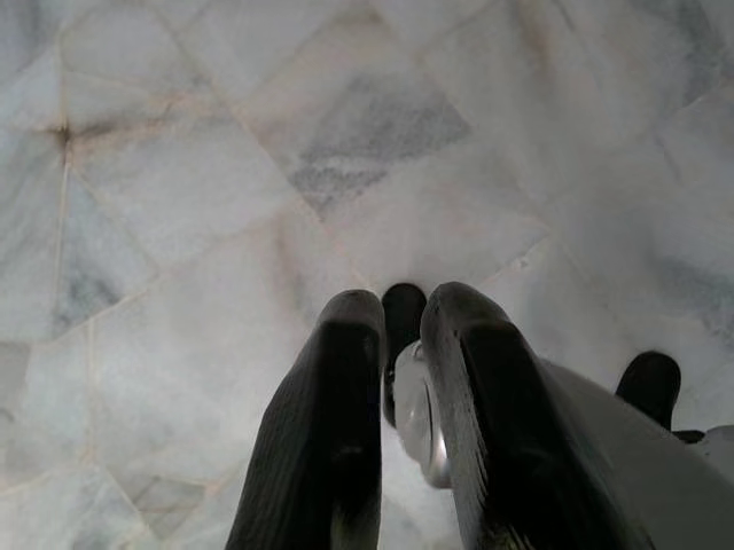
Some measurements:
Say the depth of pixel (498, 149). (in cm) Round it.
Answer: 66 cm
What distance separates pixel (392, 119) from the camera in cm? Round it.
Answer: 66 cm
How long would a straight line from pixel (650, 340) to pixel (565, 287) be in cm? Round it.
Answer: 14 cm
